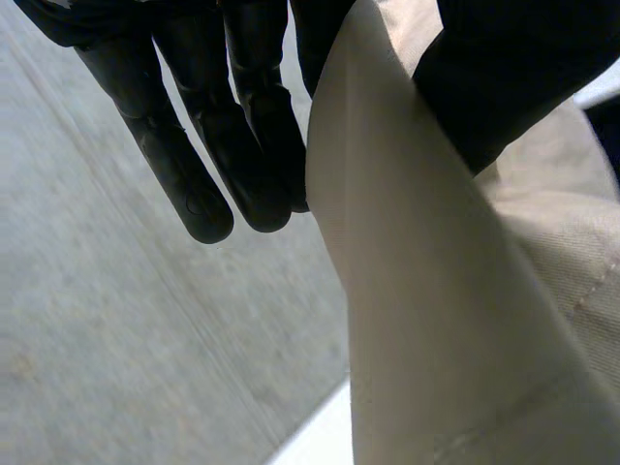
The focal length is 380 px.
Q: Checking: how far is the spot at x=179, y=255 from my camera right now? Round it. Reply in plain English.
A: From the lens, the spot at x=179, y=255 is about 72 centimeters away.
Q: The spot at x=65, y=343 — depth? Round it. Reply in plain English.
A: The range from the camera to the spot at x=65, y=343 is 61 centimeters.
Q: Which of the two, the spot at x=128, y=319 or the spot at x=336, y=287, is further from the camera? Reply in plain English.
A: Of the spot at x=128, y=319 and the spot at x=336, y=287, the more remote from the camera is the spot at x=336, y=287.
Q: Is distance camera to the spot at x=210, y=419 smaller than 100 centimeters? Answer yes or no.
A: yes
Q: how far away is the spot at x=70, y=234 from the camera in this shot
Round it. Reply in plain English.
A: The spot at x=70, y=234 lies at roughly 64 centimeters from the camera.
Q: Compute the depth of the spot at x=96, y=124 in camera coordinates. Round it. Reply in plain English.
A: From the viewpoint of this photo, the spot at x=96, y=124 is 69 centimeters away.
Q: Distance between the spot at x=65, y=343 and the spot at x=70, y=234 please
Round it. Reply in plain English.
A: The straight-line distance between the spot at x=65, y=343 and the spot at x=70, y=234 is 18 centimeters.
